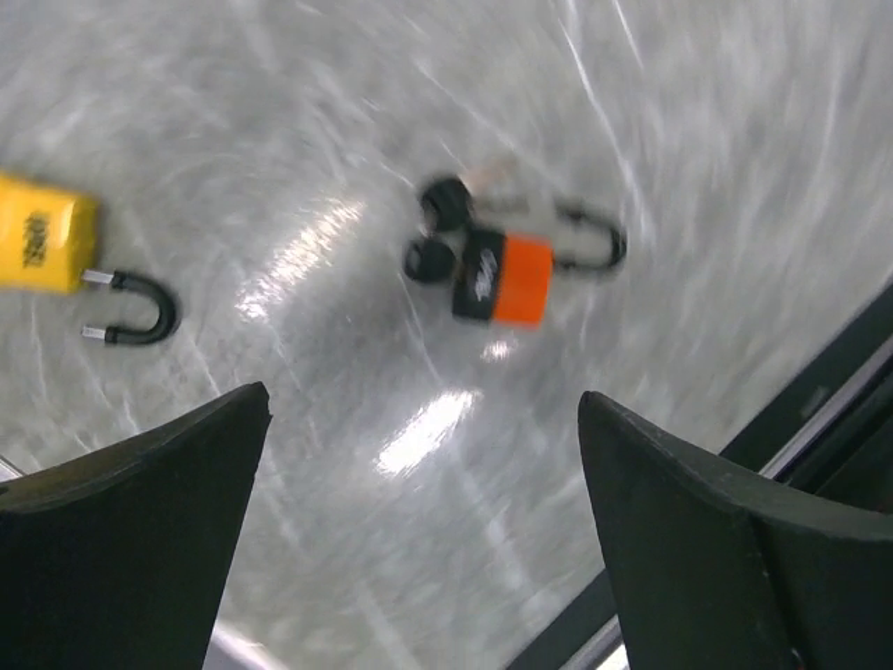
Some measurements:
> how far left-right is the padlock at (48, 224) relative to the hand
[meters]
left by 0.165m
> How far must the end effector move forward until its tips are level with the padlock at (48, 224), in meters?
0.101m
